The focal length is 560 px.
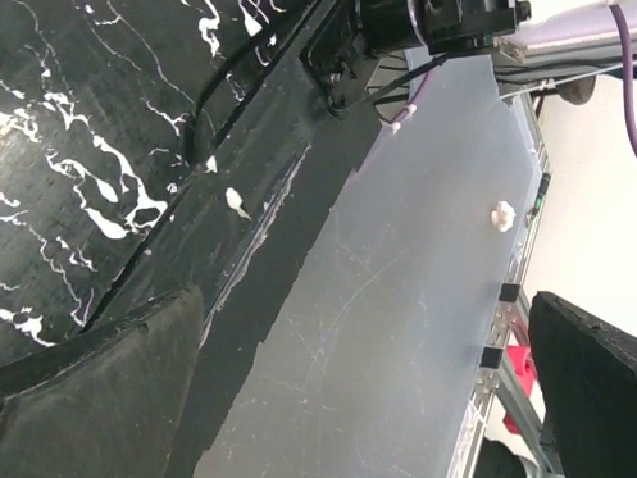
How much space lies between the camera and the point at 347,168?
0.492 m

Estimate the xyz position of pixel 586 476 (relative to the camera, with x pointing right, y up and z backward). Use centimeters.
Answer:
(5.3, -4.7, -10.6)

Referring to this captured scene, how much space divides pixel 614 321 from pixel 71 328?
2.491 meters

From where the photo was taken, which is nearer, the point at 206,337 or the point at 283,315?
the point at 206,337

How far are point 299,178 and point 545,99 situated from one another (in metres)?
3.396

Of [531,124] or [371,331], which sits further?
[531,124]

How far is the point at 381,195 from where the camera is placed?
21.08 inches

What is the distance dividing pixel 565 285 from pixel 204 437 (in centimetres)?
250.1

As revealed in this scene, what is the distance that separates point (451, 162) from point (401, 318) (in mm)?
209

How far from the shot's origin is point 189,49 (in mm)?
356

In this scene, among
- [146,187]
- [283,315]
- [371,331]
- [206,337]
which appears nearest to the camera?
[146,187]

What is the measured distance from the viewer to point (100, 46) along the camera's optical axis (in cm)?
31.0

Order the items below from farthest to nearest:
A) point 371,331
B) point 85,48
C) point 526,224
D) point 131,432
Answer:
point 526,224, point 371,331, point 85,48, point 131,432

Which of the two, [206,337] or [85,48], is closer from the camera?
[85,48]

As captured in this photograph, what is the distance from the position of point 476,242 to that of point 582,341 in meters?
0.634

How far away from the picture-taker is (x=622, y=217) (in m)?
2.585

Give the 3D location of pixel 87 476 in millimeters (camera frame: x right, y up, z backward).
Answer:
(-38, -39, -95)

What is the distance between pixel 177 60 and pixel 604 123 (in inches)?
125.93

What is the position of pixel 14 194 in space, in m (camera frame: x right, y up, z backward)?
(-0.144, 0.022, -0.278)

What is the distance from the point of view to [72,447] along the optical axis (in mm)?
90

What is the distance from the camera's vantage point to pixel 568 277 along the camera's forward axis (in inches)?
100.26

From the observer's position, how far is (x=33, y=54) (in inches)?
11.16

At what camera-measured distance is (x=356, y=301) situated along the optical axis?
1.663ft
